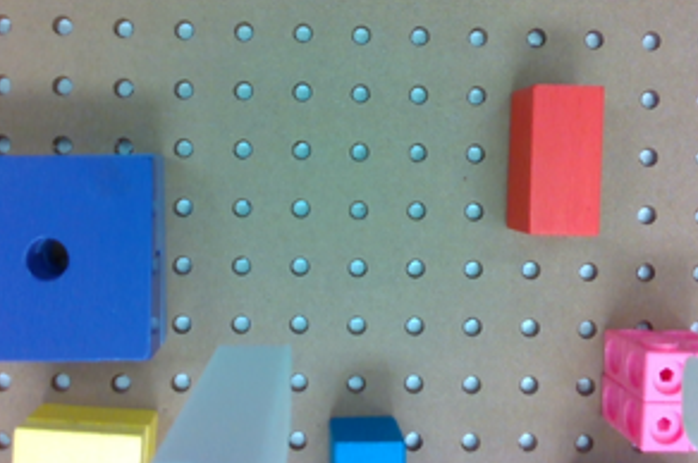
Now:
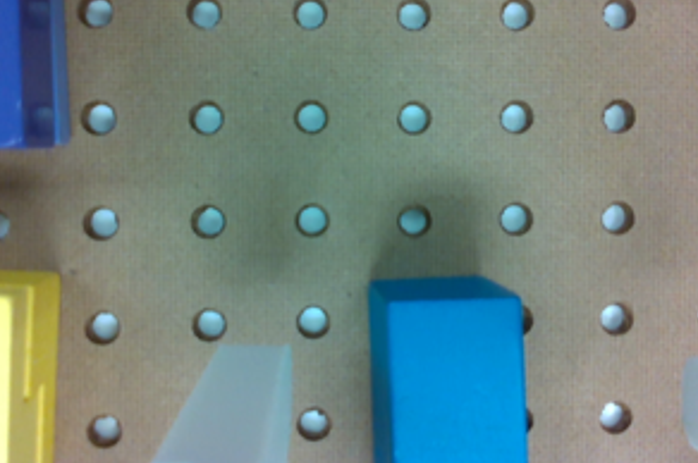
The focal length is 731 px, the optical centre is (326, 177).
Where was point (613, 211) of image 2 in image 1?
[470, 379]
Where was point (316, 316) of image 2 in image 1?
[299, 436]
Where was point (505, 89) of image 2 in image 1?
[408, 310]
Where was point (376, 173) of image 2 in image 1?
[335, 356]
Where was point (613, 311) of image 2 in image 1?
[469, 436]
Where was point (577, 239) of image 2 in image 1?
[448, 396]
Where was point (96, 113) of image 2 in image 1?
[180, 320]
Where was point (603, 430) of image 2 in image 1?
out of view
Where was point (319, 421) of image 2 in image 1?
out of view
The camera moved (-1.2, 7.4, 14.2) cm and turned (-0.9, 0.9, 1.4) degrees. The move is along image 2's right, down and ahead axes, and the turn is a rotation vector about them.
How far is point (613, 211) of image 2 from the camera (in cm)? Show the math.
In image 1: (470, 379)
Lens distortion: small
With the camera's turn undone = (470, 379) rotated by (0.9, -0.9, -1.4) degrees = (462, 363)
Parallax in y = 363 - 211 = 152 px
Pixels from centre = 363 - 177 = 186 px
Depth = (focal length × move down - pixels from centre × move ahead) / parallax = (731 × 7.4 - 186 × 14.2) / 152 = (5409.4 - 2641.2) / 152 = 2768.2 / 152 = 18.2 cm
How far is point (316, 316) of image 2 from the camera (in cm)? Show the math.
In image 1: (299, 436)
Lens distortion: small
With the camera's turn undone = (299, 436) rotated by (0.9, -0.9, -1.4) degrees = (294, 424)
Parallax in y = 424 - 316 = 108 px
Pixels from centre = 424 - 177 = 247 px
Depth = (focal length × move down - pixels from centre × move ahead) / parallax = (731 × 7.4 - 247 × 14.2) / 108 = (5409.4 - 3507.4) / 108 = 1902 / 108 = 17.6 cm
